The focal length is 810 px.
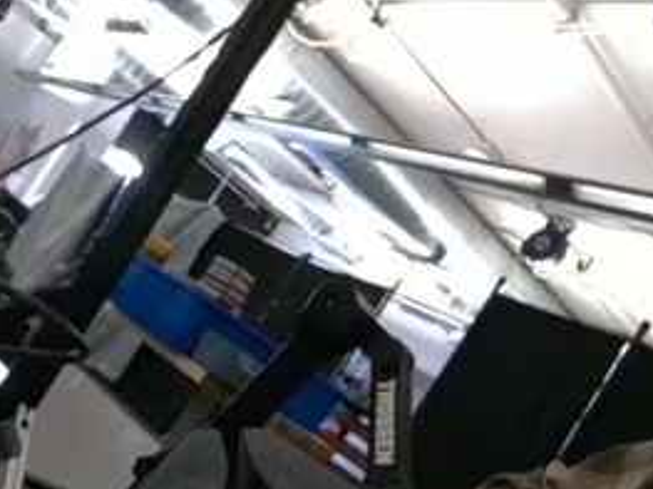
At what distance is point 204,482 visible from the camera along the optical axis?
0.08 m

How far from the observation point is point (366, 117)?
5326mm

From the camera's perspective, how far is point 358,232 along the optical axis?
5316mm

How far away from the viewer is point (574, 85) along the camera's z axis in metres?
4.17

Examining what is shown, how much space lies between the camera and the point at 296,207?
533.3 centimetres

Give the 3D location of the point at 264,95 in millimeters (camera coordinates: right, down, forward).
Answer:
(-417, -942, 5278)

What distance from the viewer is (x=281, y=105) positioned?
5.30m

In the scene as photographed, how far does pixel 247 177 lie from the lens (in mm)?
5324

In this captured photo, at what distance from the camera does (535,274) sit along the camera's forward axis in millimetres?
5295

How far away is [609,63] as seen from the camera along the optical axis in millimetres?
3910
